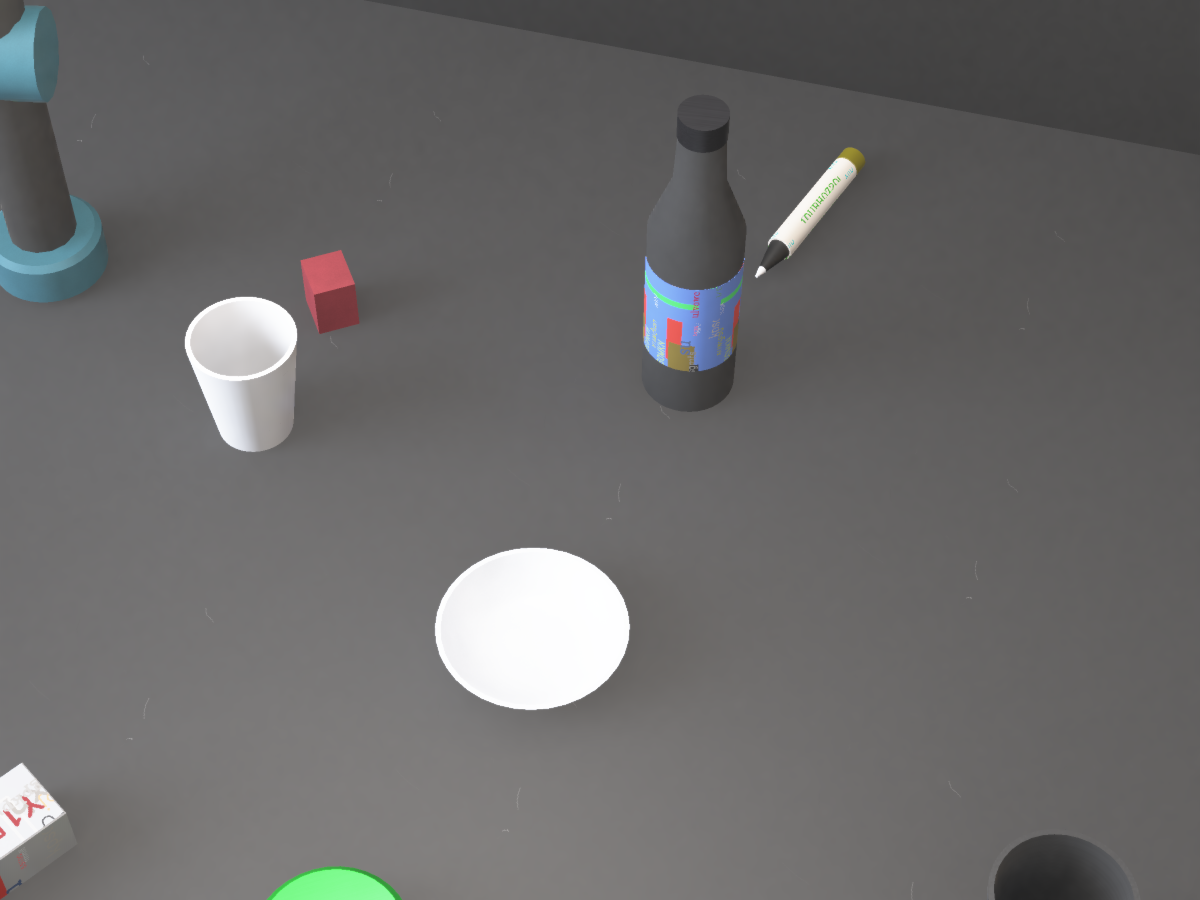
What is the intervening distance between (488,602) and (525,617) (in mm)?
24

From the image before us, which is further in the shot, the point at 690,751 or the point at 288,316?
the point at 288,316

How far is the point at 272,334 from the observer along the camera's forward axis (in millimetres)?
1374

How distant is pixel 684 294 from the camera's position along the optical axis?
52.27 inches

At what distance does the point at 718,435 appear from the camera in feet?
4.60

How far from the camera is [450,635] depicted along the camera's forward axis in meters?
1.28

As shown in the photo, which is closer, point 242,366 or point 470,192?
point 242,366

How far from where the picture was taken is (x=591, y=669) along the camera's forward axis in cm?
128.1

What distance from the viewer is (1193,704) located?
1280 millimetres

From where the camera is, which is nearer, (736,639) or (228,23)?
(736,639)

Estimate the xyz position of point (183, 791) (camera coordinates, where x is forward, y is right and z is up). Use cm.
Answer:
(123.8, -23.4, -19.2)

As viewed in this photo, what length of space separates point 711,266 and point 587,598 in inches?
8.29

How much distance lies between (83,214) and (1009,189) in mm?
636

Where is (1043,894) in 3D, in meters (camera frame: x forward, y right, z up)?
(1.146, 0.231, -0.231)

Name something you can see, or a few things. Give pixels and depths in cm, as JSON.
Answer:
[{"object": "block", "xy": [330, 291], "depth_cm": 142.5}, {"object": "marker", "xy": [812, 208], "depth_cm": 150.4}]

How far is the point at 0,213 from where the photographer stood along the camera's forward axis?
147.0 cm

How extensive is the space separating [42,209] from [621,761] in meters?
0.53

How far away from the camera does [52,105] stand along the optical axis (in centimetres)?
158.6
